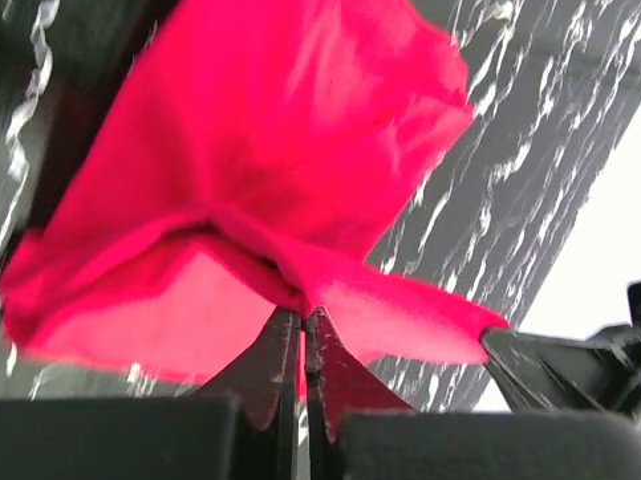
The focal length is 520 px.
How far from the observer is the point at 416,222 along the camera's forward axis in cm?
41.4

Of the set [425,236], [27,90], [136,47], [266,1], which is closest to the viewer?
[27,90]

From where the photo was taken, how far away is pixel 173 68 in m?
0.215

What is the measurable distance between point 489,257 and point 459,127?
20.8 cm

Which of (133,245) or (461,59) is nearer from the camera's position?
(133,245)

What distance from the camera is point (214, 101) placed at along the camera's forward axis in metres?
0.233

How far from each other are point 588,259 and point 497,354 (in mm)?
498

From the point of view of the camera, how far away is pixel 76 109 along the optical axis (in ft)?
0.674

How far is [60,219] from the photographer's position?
0.702 feet

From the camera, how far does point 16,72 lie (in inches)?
7.31

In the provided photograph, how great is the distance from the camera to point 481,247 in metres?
0.516

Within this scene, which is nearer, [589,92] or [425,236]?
[425,236]

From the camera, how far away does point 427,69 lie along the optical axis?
32.1 centimetres

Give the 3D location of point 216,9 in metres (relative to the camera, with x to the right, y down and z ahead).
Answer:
(-0.045, -0.099, 0.223)

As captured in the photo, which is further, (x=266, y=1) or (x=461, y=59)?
(x=461, y=59)

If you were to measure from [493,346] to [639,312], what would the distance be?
145 mm

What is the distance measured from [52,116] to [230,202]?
86 millimetres

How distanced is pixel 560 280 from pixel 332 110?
0.570 m

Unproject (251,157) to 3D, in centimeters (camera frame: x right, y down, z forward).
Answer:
(-3.4, -4.1, 25.8)

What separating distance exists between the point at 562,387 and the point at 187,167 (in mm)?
241

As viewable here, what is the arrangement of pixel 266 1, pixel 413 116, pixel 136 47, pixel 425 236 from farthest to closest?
pixel 425 236 → pixel 413 116 → pixel 266 1 → pixel 136 47

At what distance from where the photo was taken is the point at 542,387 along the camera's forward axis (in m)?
0.297

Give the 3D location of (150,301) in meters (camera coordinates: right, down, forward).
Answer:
(-0.076, 0.027, 0.228)
